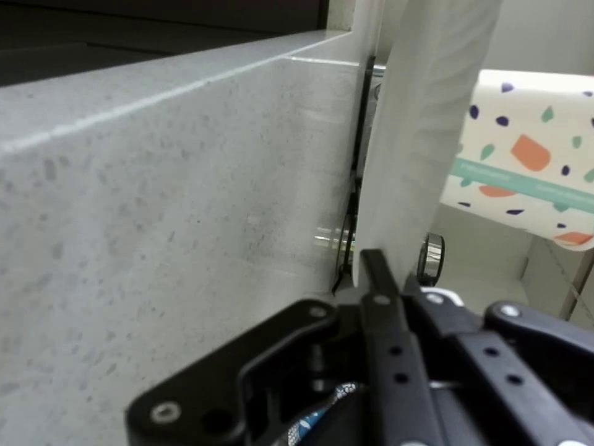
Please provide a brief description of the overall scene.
The photo is a close view from a gripper, whose black jaws occupy the lower part of the frame. A pale, speckled surface fills much of the left side, next to a white panel near the centre. A patterned, roll-shaped object is visible on the right against a light background.
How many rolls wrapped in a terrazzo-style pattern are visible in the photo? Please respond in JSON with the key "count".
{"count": 1}
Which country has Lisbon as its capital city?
Portugal has Lisbon as its capital city.
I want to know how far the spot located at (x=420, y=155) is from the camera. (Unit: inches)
5.7 inches from the camera.
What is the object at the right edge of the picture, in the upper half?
It is a white, roll-shaped object decorated with colourful terrazzo-style flecks and a teal band.
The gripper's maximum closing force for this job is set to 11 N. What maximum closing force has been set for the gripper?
The maximum closing force has been set to 11 N.
